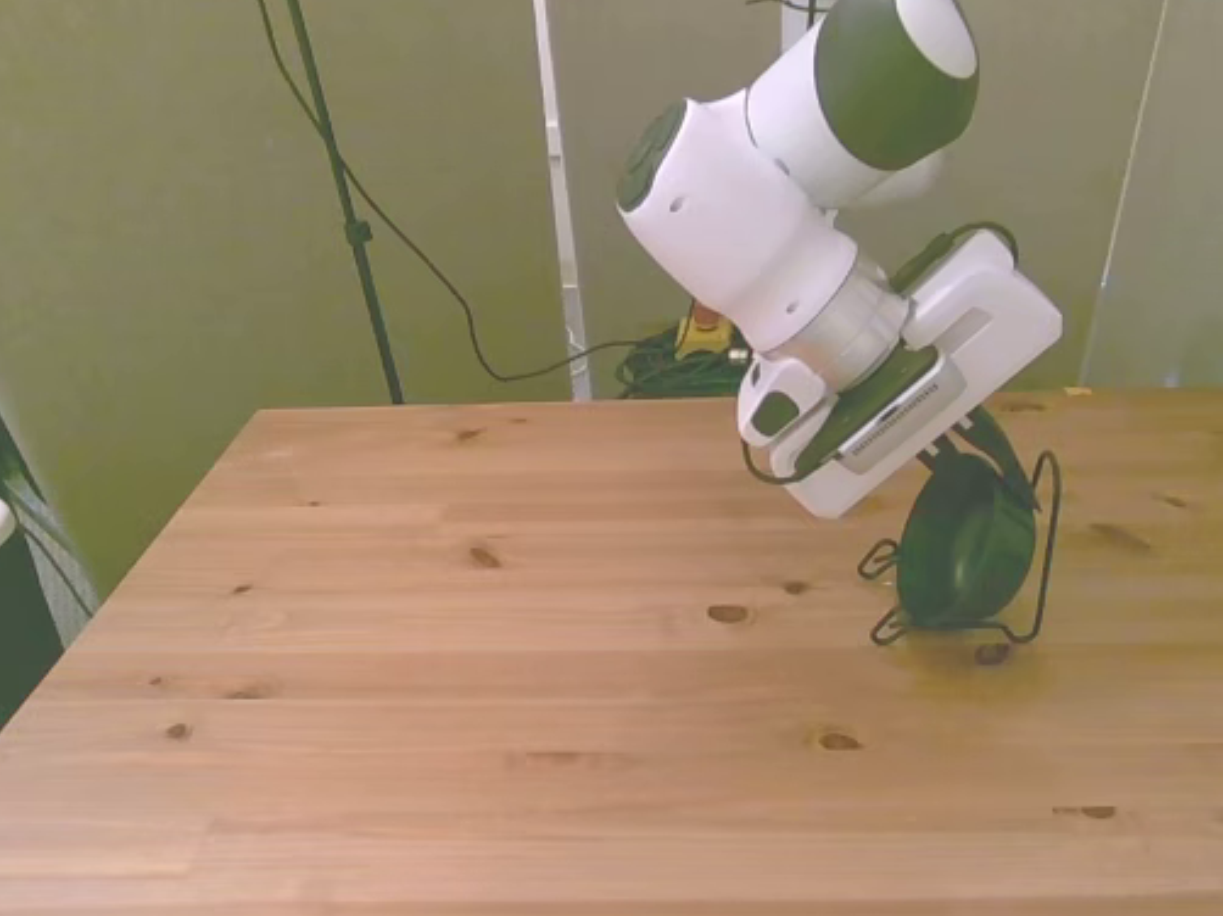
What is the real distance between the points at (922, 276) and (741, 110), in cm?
14.6
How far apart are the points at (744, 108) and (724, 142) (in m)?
0.068
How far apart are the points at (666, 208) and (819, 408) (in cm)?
15.5
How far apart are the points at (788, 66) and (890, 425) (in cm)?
22.0
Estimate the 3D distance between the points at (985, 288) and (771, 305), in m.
0.125
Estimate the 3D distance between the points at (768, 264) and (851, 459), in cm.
15.0
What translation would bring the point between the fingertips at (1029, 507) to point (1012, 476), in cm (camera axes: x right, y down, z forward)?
-2.0, -2.1, -2.4
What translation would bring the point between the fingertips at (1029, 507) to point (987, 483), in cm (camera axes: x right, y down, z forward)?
-3.4, -1.7, -2.0
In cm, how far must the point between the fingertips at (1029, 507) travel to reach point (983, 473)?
5.0
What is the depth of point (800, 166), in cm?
55.5
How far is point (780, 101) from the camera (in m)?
0.546
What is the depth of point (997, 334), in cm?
56.7
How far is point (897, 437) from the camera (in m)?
0.606
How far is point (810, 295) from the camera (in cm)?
53.9
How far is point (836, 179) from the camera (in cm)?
55.5
